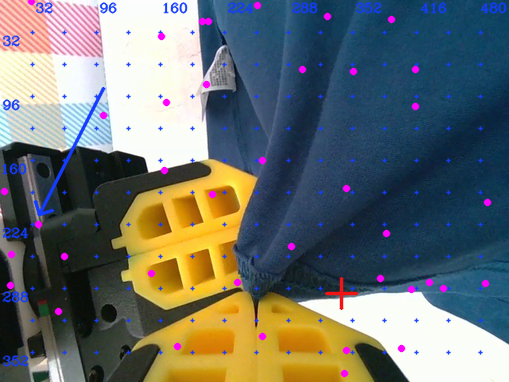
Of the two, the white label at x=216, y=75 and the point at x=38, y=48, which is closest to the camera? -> The white label at x=216, y=75
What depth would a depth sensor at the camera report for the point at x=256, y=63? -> 195 millimetres
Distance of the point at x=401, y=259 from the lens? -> 104 millimetres
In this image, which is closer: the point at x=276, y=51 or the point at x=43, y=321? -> The point at x=43, y=321
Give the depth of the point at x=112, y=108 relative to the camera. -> 571 millimetres
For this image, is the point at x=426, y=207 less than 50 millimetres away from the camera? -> No
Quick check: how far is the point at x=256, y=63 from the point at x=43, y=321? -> 171 millimetres
